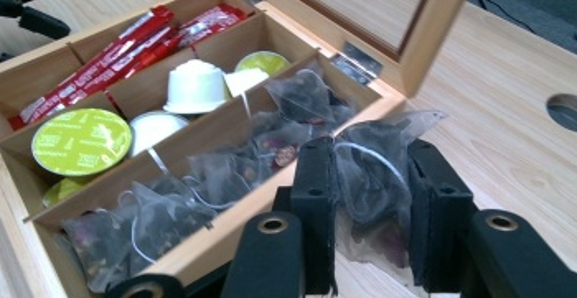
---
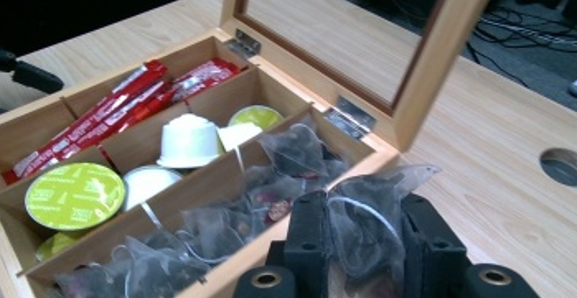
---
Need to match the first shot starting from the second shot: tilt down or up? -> down
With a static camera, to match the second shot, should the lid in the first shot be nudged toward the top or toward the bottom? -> toward the bottom
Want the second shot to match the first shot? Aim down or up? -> down
